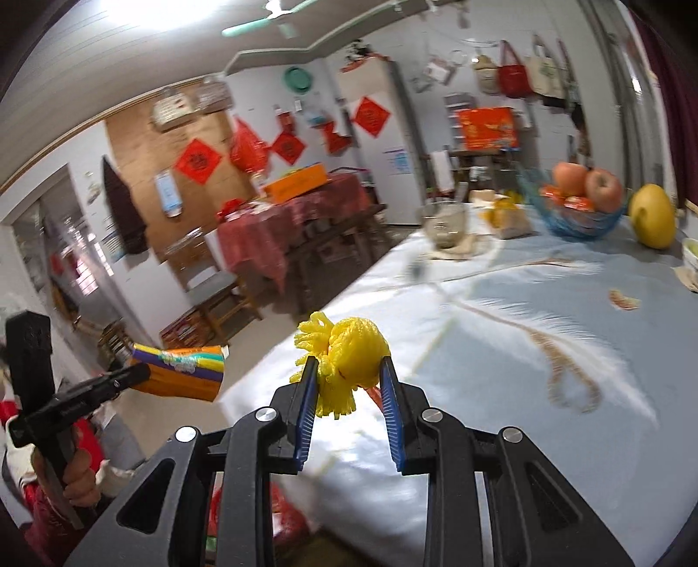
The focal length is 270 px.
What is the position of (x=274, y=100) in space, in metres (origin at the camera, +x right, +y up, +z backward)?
(-0.774, 2.001, -2.114)

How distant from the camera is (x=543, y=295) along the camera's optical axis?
0.305 metres

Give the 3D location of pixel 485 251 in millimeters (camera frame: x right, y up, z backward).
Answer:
(252, 86, -455)

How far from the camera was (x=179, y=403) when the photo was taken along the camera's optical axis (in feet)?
4.626

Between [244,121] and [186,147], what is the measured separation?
2.044ft

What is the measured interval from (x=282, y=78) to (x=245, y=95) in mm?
523

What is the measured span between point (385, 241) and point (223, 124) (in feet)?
5.915

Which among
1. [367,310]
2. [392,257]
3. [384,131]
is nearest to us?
[367,310]

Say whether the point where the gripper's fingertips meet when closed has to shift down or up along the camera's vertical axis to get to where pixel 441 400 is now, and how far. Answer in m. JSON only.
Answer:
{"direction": "down", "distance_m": 0.064}

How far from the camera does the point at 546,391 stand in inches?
7.79

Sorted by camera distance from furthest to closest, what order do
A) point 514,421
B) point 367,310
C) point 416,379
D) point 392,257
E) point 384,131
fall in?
point 384,131 > point 392,257 > point 367,310 > point 416,379 > point 514,421

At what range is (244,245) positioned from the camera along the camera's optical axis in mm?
1641

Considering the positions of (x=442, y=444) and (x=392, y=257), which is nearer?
(x=442, y=444)

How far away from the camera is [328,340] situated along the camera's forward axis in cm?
13.3

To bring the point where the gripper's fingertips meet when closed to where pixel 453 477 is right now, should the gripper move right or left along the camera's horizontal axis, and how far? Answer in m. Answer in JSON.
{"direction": "right", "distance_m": 0.025}

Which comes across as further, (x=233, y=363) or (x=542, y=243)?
(x=233, y=363)

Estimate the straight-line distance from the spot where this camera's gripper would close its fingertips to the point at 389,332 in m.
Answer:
0.229

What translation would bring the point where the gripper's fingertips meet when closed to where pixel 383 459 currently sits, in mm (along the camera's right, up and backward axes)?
(28, -106, -76)

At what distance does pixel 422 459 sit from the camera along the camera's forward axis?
0.210 feet

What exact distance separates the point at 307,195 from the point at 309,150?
1.363 m

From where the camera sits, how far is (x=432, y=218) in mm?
474

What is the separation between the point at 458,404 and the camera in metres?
0.228

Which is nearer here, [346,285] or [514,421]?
[514,421]

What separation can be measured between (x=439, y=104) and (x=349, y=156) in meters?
1.246

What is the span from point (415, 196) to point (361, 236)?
0.674m

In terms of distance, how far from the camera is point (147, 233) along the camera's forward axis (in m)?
1.596

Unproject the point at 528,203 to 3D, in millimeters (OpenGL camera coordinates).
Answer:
(383, 203, -461)
